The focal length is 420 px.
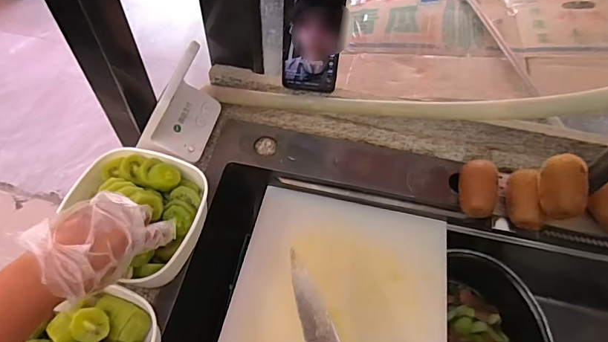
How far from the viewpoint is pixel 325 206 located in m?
0.613

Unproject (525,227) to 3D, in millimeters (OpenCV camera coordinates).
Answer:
(279, 72, 545)

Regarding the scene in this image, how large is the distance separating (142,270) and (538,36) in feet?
3.529

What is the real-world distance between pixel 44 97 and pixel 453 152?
1.593 metres

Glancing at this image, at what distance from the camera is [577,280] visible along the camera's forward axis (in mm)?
825

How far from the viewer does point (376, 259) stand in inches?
22.03

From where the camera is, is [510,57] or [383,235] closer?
[383,235]

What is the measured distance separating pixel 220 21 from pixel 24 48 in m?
1.732

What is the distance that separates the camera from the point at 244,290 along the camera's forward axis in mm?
538

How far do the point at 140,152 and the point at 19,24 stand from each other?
181.5cm

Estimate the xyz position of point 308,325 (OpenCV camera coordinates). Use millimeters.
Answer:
(5, 161, 444)

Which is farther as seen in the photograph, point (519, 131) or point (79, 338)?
point (519, 131)

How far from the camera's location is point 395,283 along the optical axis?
539 millimetres

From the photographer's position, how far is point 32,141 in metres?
1.561

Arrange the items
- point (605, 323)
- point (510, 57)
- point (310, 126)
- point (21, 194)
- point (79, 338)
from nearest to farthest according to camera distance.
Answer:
point (79, 338), point (310, 126), point (605, 323), point (510, 57), point (21, 194)

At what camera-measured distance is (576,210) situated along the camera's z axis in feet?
1.618

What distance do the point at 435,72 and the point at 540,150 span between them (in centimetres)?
45.2

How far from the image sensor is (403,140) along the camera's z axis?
636 millimetres

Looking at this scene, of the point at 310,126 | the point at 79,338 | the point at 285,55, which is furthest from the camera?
the point at 310,126

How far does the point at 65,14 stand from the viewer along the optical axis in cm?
49.8

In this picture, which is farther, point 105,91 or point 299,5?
point 105,91

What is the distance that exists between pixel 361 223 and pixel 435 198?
10.5 cm

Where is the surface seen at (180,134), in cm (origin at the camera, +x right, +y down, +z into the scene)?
(-17.1, -5.1, 58.2)
